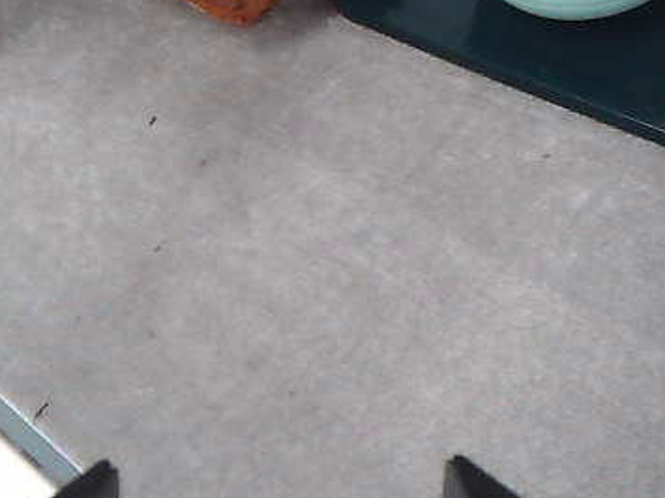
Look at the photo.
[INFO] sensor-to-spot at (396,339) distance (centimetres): 34.8
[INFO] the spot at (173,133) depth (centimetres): 42.9
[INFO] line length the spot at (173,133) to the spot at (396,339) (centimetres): 16.6
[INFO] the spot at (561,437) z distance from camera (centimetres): 31.4
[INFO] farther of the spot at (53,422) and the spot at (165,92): spot at (165,92)
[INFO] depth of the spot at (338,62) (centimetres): 42.3
